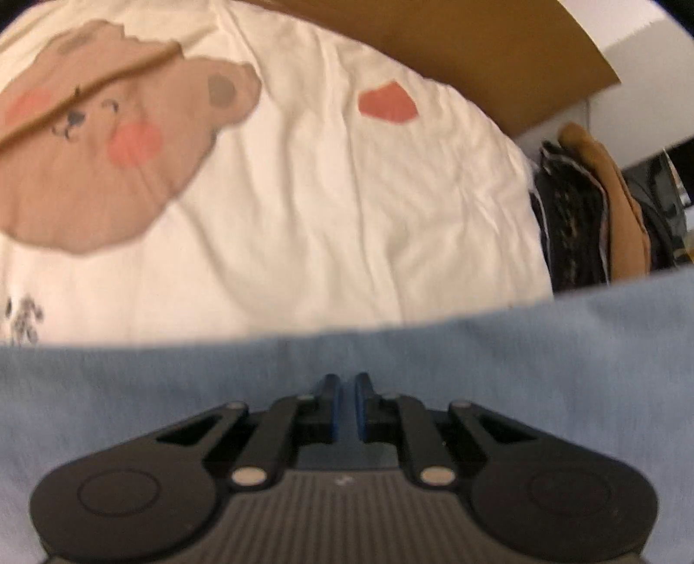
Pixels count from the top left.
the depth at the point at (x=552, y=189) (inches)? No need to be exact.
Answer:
Roughly 13 in from the viewpoint.
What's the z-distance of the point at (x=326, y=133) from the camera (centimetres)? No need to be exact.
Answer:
Looks like 21 cm.
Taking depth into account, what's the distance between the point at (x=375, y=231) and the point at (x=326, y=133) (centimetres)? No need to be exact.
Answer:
Just about 8 cm.
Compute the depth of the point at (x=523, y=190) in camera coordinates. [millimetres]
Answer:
332 mm, roughly.
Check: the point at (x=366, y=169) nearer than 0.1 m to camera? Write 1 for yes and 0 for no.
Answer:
0
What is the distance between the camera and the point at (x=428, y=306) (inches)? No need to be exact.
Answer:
Around 9 in.
